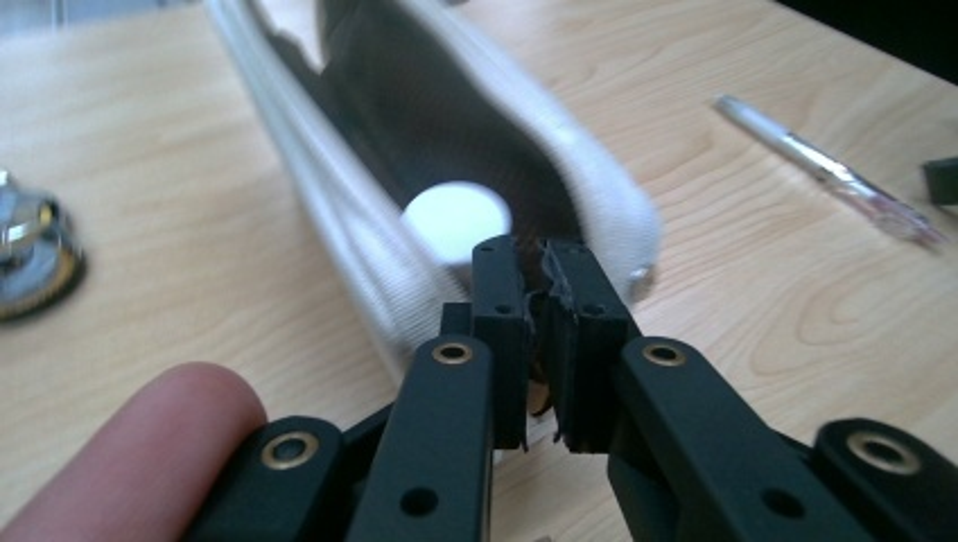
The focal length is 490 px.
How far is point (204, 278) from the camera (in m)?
0.226
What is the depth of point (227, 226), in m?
0.248
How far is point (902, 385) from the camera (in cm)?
20.1
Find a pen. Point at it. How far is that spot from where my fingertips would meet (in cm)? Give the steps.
Where the fingertips would meet: at (520, 303), depth ~ 11.4 cm
Pen: at (895, 220), depth ~ 25.6 cm
Ahead = object depth - fingertip depth = 25.6 - 11.4 = 14.2 cm
Right of the fingertips ~ 21.0 cm
Down from the fingertips ~ -3.5 cm
Total distance = sqrt(ahead**2 + right**2 + down**2) = sqrt(14.2**2 + 21.0**2 + (-3.5)**2) = 25.6 cm
